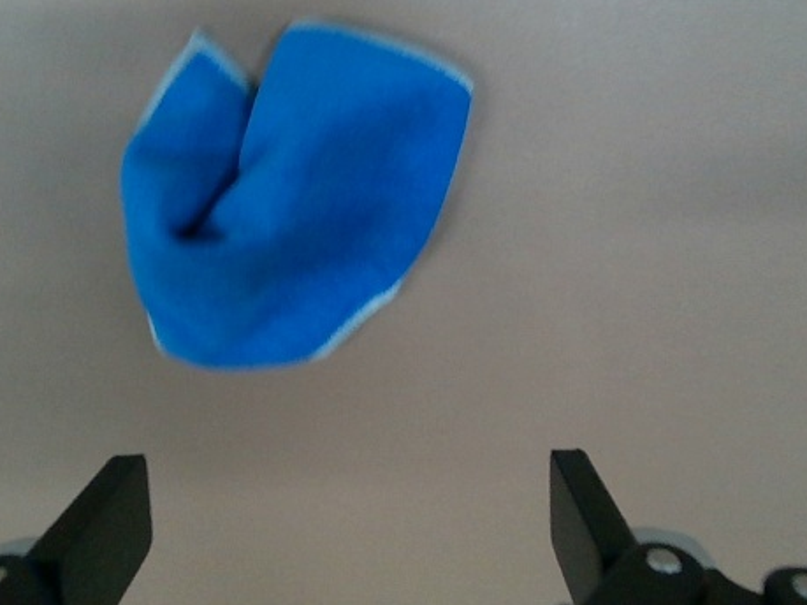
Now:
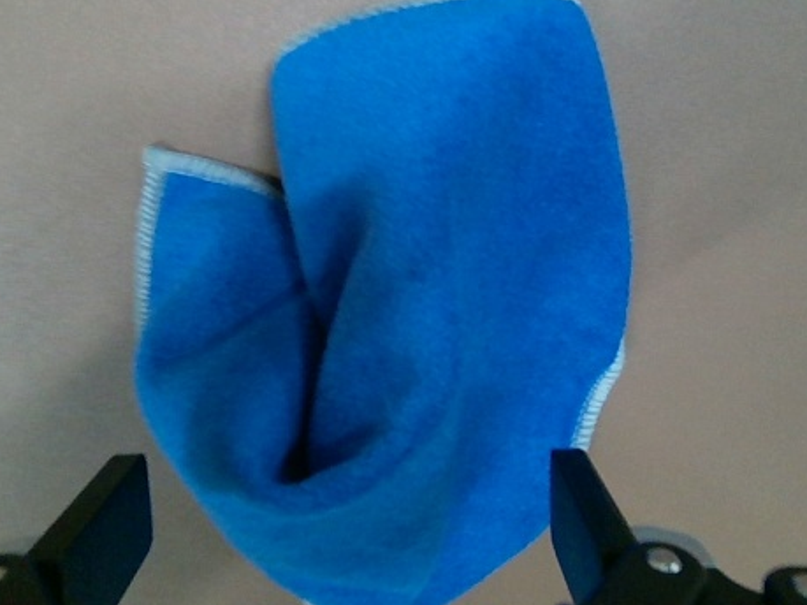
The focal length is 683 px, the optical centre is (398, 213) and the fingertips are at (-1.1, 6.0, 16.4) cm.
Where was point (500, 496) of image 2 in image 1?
[286, 326]
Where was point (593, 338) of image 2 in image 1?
[382, 270]
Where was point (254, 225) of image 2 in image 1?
[230, 106]
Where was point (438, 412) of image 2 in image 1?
[257, 247]
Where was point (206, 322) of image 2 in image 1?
[176, 143]
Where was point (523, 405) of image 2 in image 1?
[327, 285]
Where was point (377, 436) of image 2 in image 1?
[223, 241]
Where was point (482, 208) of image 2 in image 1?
[348, 169]
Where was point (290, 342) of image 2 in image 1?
[213, 178]
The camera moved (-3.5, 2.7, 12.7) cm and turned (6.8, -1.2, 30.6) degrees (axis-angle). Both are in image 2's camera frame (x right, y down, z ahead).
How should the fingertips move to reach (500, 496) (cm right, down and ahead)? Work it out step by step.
In image 1: (286, 326)
Lens distortion: small
With the camera's turn undone = (286, 326) rotated by (-6.8, 1.2, -30.6) degrees = (393, 447)
Shift in x = 393 - 500 = -107 px
Pixels from centre = 393 - 398 = -5 px
Depth = (focal length · move right - pixels from centre · move ahead) / shift = (683 · (-3.5) - (-5) · 12.7) / (-107) = (-2390.5 - (-63.5)) / (-107) = -2327 / (-107) = 21.7 cm
Right of the camera = (x - centre x) · depth / focal length = (500 - 398) · 21.7 / 683 = 3.2 cm
Down from the camera = (y - centre y) · depth / focal length = (496 - 213) · 21.7 / 683 = 9.0 cm
Offset = (right, down, depth) - fingertips = (3.2, 9.0, 21.7) - (-1.1, 6.0, 16.4) = (4.3, 3.0, 5.3) cm
Between the fingers? no
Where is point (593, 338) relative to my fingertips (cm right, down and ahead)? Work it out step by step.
In image 1: (382, 270)
Lens distortion: small
With the camera's turn undone = (382, 270) rotated by (-6.8, 1.2, -30.6) degrees = (449, 345)
Shift in x = 449 - 593 = -144 px
Pixels from centre = 449 - 398 = 51 px
Depth = (focal length · move right - pixels from centre · move ahead) / shift = (683 · (-3.5) - 51 · 12.7) / (-144) = (-2390.5 - 647.7) / (-144) = -3038.2 / (-144) = 21.1 cm
Right of the camera = (x - centre x) · depth / focal length = (593 - 398) · 21.1 / 683 = 6.0 cm
Down from the camera = (y - centre y) · depth / focal length = (338 - 213) · 21.1 / 683 = 3.9 cm
Offset = (right, down, depth) - fingertips = (6.0, 3.9, 21.1) - (-1.1, 6.0, 16.4) = (7.1, -2.1, 4.7) cm
Between the fingers? no
